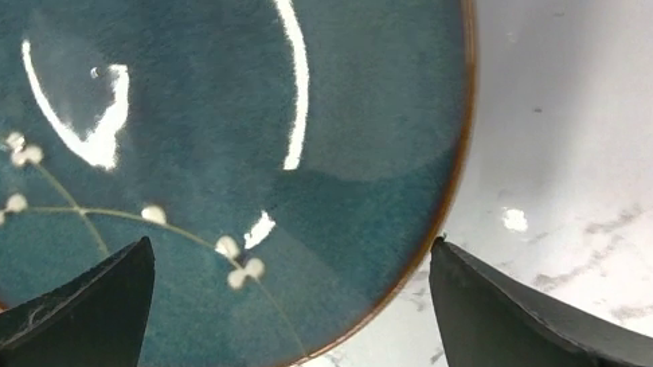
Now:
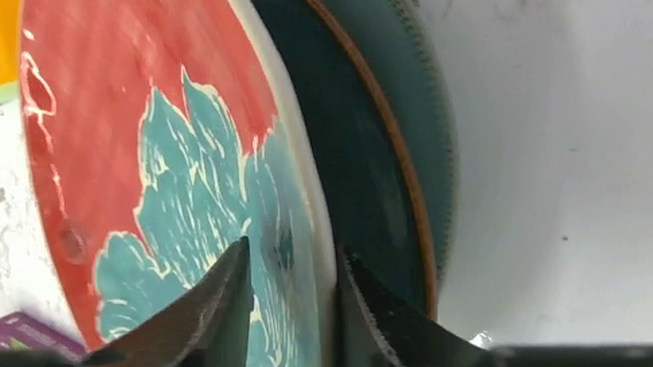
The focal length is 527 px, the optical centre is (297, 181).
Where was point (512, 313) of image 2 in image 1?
[472, 193]
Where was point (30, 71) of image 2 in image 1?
out of view
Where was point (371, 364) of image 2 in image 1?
on the gripper
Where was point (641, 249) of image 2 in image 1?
[610, 117]
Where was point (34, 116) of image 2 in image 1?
out of view
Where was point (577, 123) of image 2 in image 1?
out of view
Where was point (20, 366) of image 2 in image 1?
on the gripper
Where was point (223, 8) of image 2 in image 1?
out of view
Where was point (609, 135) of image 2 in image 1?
out of view
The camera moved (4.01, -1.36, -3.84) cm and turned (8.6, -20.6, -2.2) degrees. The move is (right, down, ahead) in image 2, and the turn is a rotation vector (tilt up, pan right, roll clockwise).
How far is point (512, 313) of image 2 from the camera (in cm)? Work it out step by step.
In image 1: (472, 193)
Lens distortion: small
Without the rotation = (472, 193) rotated by (-8.6, 20.6, 2.2) degrees = (727, 298)
Disparity in x = 727 - 512 = 215 px
Pixels from centre = 727 - 297 = 430 px
Depth = (focal length * move right - pixels from centre * move ahead) / disparity = (527 * 4.01 - 430 * (-3.84)) / 215 = (2113.27 - (-1651.2)) / 215 = 3764.47 / 215 = 17.5 cm
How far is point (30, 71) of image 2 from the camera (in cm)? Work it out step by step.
In image 1: out of view, so can't triangulate
Depth by eye ≈ 23.2 cm
